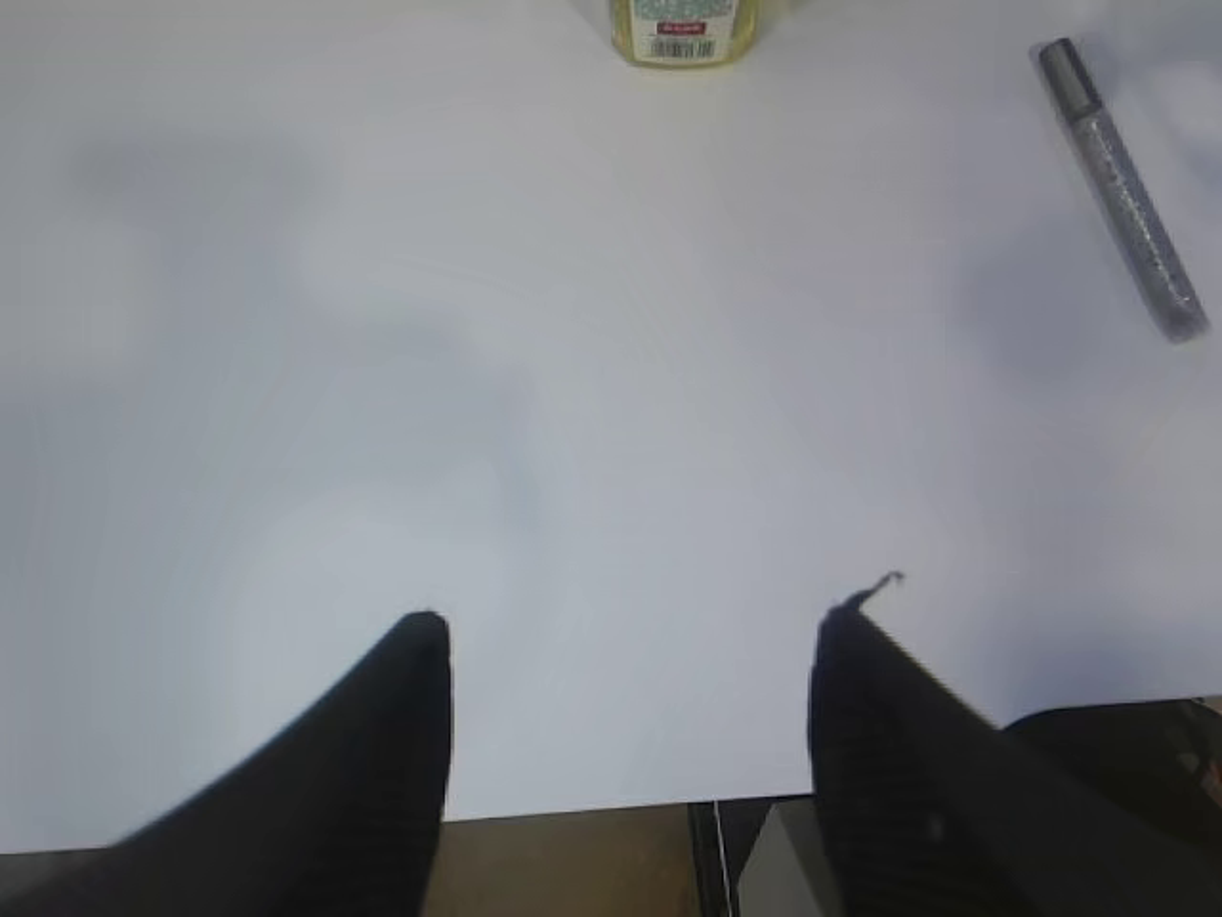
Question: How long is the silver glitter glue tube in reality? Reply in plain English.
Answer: Best guess, 0.131 metres.

